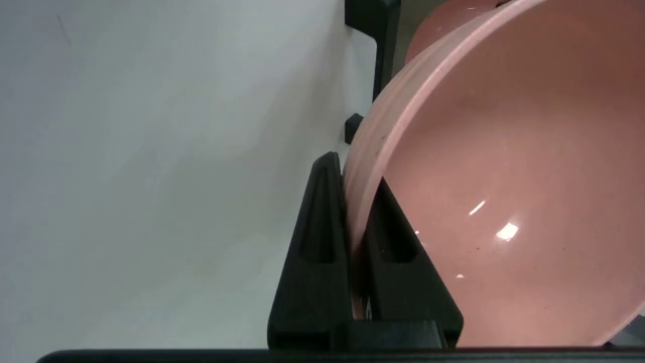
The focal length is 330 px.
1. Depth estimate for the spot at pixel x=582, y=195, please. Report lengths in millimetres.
156 millimetres.
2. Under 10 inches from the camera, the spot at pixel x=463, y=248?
Yep.
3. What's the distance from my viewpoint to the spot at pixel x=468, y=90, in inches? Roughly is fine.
5 inches.
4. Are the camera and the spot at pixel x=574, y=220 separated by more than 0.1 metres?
Yep.
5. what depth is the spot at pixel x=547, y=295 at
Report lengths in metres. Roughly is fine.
0.16 metres.
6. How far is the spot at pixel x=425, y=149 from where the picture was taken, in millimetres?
144 millimetres.
